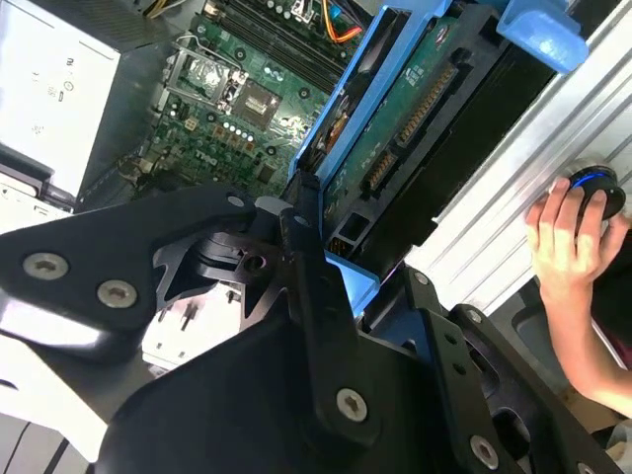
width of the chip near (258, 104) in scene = 0.04 metres
